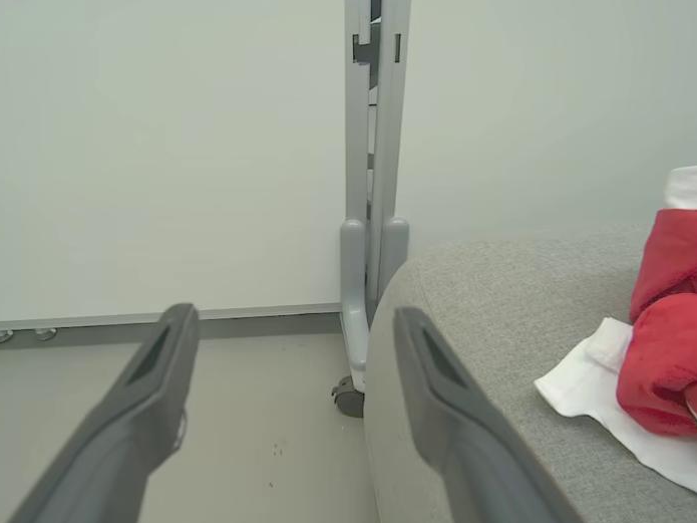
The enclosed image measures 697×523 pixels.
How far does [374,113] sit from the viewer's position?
2.370 feet

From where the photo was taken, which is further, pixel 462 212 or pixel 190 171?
pixel 462 212

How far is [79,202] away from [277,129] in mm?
327

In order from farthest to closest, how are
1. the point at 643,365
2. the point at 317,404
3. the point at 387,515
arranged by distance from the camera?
the point at 317,404, the point at 387,515, the point at 643,365

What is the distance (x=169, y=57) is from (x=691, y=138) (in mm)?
757

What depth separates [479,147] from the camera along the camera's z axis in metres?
0.755

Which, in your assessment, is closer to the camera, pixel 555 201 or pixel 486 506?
pixel 486 506

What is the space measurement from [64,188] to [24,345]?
36.5cm

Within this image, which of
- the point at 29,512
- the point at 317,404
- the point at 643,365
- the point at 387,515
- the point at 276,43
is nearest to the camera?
the point at 29,512

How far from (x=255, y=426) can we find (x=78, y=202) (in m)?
0.439

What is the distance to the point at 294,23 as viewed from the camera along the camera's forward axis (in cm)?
64.4

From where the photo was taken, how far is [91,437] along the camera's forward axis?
0.071m

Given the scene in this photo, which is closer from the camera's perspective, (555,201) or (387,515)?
(387,515)

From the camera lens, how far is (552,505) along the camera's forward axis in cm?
6.6

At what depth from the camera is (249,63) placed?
658 mm

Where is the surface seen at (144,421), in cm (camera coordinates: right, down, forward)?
(-3.4, 2.7, 7.8)

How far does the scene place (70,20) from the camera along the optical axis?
0.597m

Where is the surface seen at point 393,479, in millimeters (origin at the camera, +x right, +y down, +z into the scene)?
(36, 176, 400)

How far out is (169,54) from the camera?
637 millimetres

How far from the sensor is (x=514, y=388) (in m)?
0.329

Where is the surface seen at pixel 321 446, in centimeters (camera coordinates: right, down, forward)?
(-3.8, 26.2, 69.0)

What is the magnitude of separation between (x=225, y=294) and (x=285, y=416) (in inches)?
9.16

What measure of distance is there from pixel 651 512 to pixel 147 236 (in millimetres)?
708
